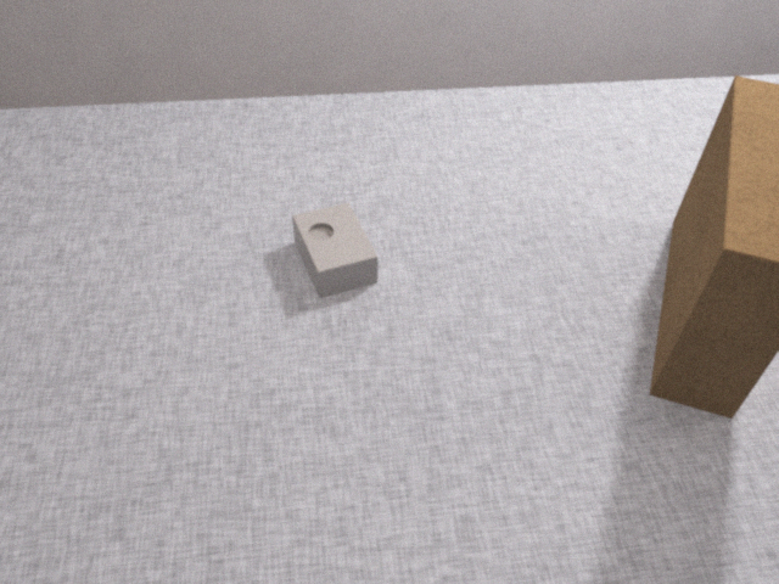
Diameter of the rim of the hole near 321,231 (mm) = 18
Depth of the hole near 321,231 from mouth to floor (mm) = 5
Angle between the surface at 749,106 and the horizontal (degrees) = 0
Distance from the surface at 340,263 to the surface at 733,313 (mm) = 245
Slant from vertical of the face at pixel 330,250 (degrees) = 90
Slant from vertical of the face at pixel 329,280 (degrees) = 0
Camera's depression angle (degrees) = 48
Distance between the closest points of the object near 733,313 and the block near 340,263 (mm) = 195
